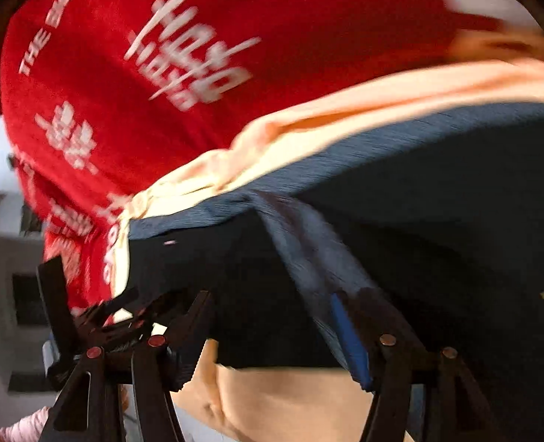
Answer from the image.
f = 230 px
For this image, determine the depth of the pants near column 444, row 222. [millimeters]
137
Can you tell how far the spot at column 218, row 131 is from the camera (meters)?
0.296
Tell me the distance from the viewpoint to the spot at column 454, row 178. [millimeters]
135
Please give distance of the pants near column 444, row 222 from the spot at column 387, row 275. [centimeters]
6.3
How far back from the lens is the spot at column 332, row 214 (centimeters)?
19.1
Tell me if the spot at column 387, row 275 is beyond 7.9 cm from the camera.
Yep
